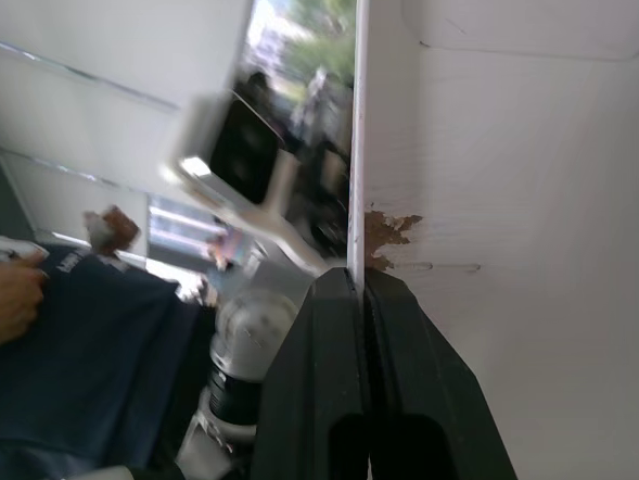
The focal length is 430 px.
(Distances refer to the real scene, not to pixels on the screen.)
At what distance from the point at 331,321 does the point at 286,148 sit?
139 millimetres

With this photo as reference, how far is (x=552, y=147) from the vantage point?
0.125 metres

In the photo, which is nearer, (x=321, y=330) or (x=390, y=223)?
(x=321, y=330)

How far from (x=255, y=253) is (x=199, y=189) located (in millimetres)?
96

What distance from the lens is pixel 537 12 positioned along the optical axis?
12.7 cm

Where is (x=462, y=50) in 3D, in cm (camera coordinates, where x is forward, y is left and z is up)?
(12.0, -4.0, 5.3)

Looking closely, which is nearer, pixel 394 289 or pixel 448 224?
pixel 394 289

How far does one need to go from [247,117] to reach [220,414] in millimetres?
216

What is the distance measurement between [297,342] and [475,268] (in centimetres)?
6.6

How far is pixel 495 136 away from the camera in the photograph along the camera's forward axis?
120mm

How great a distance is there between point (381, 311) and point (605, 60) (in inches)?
4.66

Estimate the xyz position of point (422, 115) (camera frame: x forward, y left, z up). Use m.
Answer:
(0.116, -0.028, 0.033)

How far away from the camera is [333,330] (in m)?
0.070

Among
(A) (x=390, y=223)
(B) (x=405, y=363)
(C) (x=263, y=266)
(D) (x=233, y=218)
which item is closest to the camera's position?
(B) (x=405, y=363)

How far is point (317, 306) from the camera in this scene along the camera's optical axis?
2.96 inches

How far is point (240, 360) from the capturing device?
0.284 m

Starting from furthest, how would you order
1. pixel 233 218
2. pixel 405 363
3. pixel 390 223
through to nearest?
pixel 233 218 → pixel 390 223 → pixel 405 363

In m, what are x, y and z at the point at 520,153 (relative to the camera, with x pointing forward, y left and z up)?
(0.122, -0.057, 0.025)

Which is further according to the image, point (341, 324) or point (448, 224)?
point (448, 224)

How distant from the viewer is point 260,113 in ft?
0.632

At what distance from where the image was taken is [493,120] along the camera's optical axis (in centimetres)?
12.0

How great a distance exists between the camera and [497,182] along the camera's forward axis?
0.394 feet

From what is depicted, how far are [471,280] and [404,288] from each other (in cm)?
4.3
